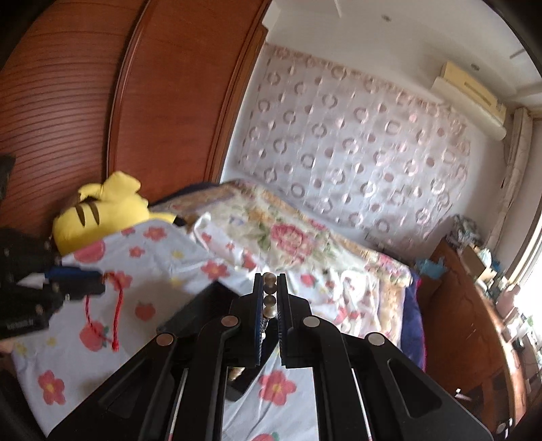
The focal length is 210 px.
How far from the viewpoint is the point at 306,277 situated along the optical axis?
0.872 m

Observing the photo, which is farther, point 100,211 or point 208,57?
point 208,57

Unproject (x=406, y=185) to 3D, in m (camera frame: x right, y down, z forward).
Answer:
(1.255, -0.397, 1.599)

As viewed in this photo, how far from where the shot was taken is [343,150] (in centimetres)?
176.1

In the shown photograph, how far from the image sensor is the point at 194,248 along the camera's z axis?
16.79 inches

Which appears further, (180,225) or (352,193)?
(352,193)

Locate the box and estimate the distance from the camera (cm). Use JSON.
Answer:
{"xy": [203, 305], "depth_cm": 29.1}

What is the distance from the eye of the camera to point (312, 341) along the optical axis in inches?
2.80

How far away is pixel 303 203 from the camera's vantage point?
212.0cm

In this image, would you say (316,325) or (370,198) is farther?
(370,198)

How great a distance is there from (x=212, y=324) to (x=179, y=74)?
41.04 inches

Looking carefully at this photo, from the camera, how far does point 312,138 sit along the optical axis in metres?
1.841

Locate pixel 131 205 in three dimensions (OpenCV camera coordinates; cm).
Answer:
(-48.7, -8.1, 61.9)

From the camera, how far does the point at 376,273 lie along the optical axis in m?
1.070

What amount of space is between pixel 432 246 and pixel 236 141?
7.757ft

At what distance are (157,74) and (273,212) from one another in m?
1.008

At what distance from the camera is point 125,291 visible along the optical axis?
277 mm

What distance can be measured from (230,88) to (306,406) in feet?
4.576
